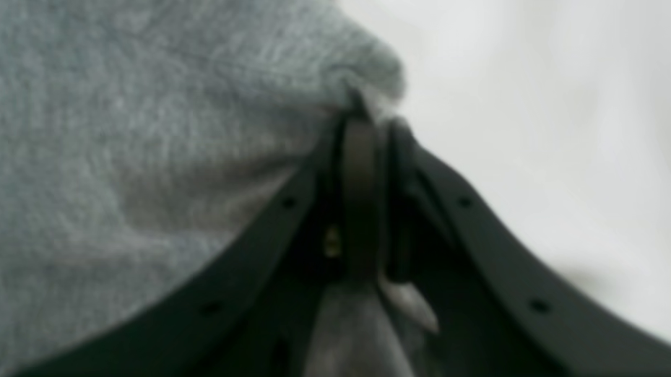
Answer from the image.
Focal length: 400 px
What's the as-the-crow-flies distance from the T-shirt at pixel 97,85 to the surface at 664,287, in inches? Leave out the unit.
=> 7.1
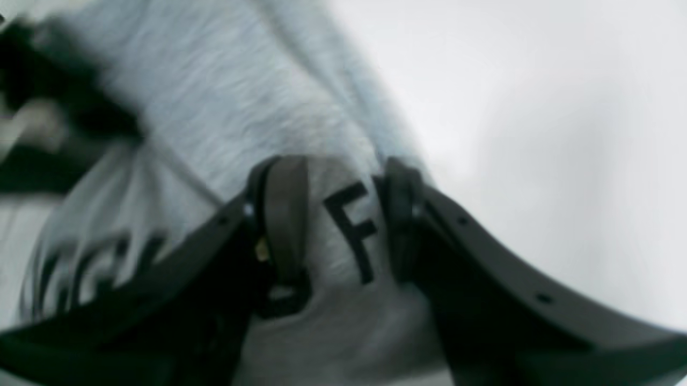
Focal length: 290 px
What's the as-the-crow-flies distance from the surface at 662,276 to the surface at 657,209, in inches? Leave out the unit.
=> 0.8
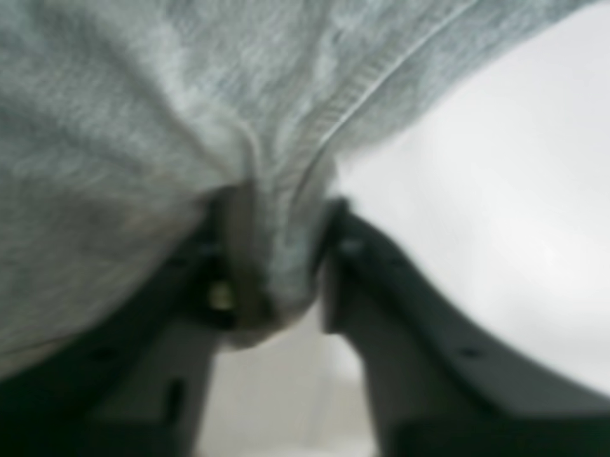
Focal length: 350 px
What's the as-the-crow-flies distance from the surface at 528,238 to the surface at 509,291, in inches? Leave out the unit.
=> 0.9
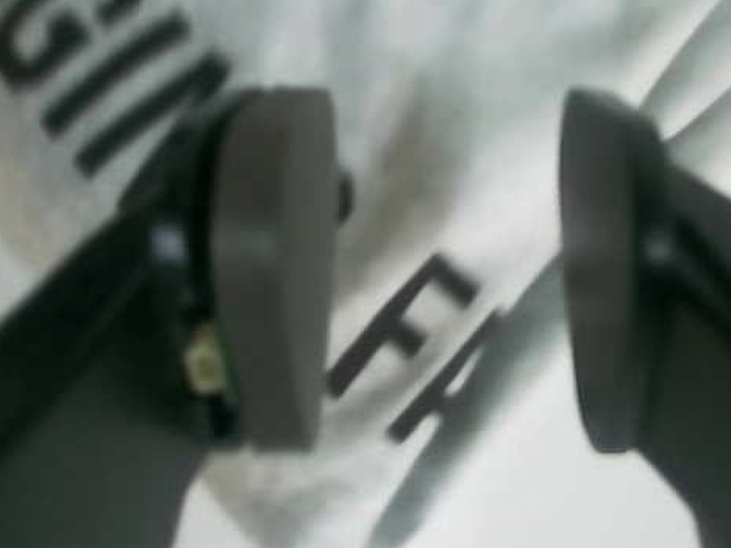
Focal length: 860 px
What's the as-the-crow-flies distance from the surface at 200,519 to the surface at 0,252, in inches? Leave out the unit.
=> 3.5
